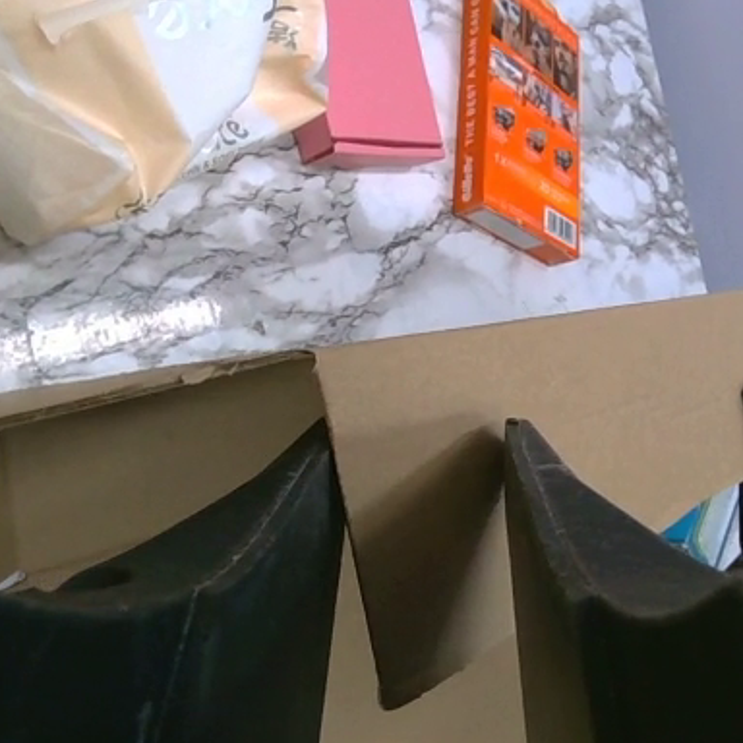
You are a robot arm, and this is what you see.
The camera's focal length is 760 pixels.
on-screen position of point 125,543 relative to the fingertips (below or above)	Below.
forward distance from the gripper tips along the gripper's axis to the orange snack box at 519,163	30 cm.
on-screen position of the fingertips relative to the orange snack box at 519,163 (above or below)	Below.
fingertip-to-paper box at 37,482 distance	18 cm.
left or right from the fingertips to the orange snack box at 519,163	Right.
